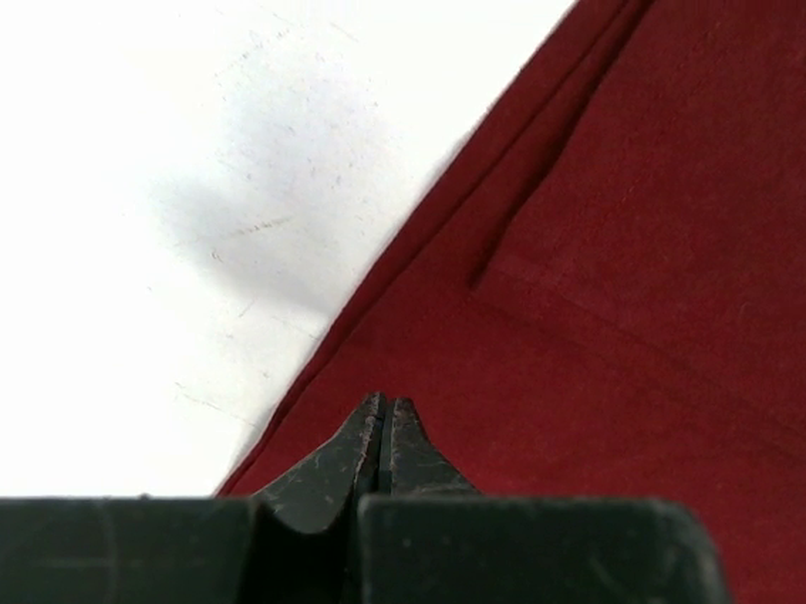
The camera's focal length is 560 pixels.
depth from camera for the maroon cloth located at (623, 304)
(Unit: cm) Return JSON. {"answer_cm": 15.6}
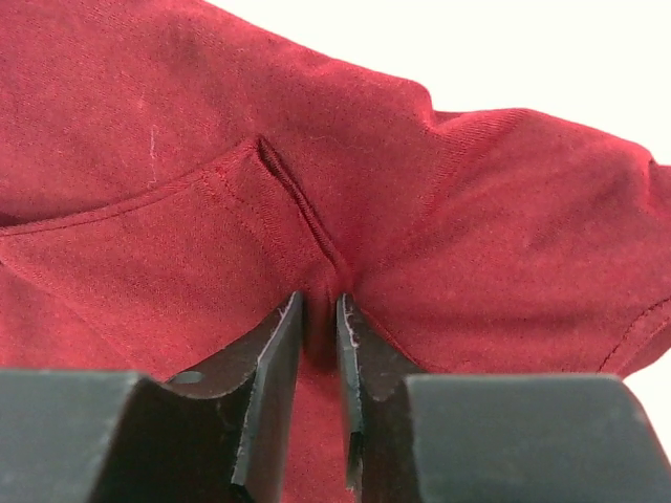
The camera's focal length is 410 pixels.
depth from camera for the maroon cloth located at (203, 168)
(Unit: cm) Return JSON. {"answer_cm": 13.5}
